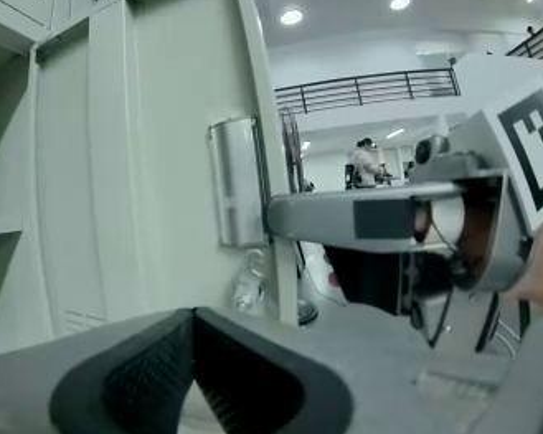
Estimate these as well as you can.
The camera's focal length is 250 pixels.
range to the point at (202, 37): 15.3 centimeters.
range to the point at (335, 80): 571.7 centimeters.
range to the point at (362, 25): 510.9 centimeters.
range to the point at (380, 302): 20.0 centimeters.
